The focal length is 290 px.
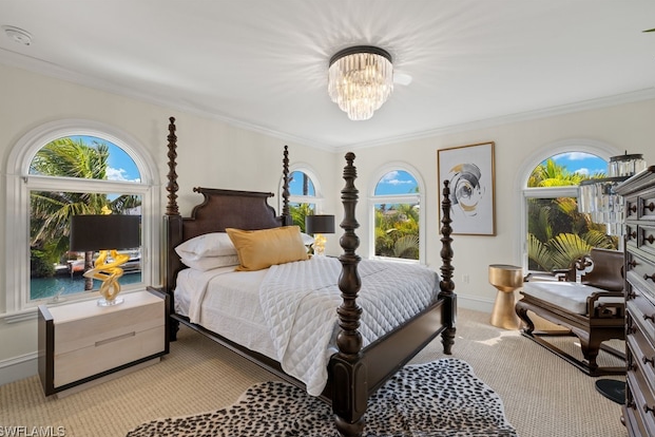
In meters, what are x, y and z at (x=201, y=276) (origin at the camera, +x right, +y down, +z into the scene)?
(-1.17, 0.54, 2.73)

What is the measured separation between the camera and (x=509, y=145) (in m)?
3.76

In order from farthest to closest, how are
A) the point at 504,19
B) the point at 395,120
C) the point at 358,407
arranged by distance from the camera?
1. the point at 395,120
2. the point at 504,19
3. the point at 358,407

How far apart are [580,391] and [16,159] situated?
473 centimetres

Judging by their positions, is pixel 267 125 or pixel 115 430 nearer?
pixel 115 430

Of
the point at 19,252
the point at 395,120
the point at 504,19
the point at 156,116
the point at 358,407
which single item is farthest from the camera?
the point at 395,120

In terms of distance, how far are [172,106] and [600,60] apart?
13.5ft

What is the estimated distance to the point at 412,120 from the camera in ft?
12.9

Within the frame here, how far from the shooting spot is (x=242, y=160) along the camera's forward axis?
13.1 ft

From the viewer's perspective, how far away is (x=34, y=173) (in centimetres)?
252

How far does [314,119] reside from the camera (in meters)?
3.88

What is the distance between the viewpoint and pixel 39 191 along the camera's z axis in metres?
2.54

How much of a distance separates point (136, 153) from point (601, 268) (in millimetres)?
4831

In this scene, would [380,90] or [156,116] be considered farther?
[156,116]

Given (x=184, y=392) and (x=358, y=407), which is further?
(x=184, y=392)

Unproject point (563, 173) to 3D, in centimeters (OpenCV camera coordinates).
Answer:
(285, -54, 350)

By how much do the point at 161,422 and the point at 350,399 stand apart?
1.27 m

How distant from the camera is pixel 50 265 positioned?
2.63m

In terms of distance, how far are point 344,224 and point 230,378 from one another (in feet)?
5.74

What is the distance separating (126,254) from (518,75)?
421 centimetres

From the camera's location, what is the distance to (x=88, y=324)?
220 centimetres

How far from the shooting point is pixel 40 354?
7.13 ft

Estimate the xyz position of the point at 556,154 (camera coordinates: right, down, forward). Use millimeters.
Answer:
(2786, -775, 3526)
